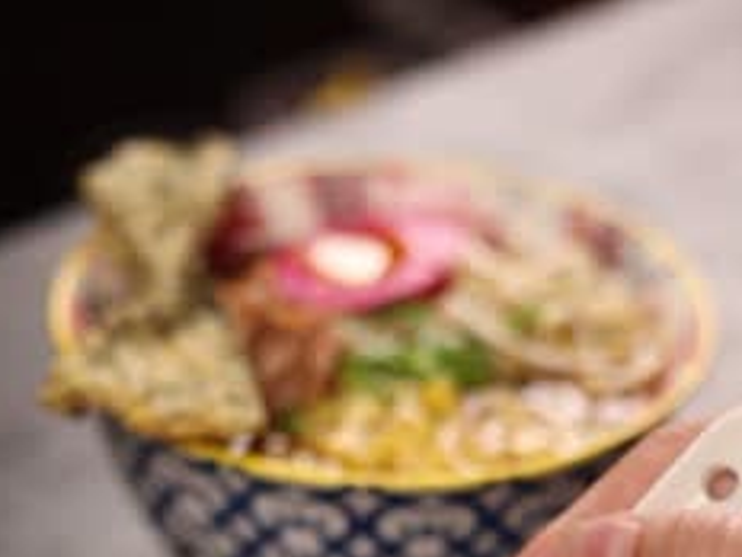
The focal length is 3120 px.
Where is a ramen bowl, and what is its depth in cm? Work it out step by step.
Location: (407, 507)
Endpoints: (171, 539), (702, 289)
Apparent size = sqrt((702 - 171)^2 + (539 - 289)^2) = 587 px
True size: about 15.0 cm
Depth = focal length * true size / apparent size = 3120 * 15.0 / 587 = 79.7 cm
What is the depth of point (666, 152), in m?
1.11
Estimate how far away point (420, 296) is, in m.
0.90
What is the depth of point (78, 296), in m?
0.88
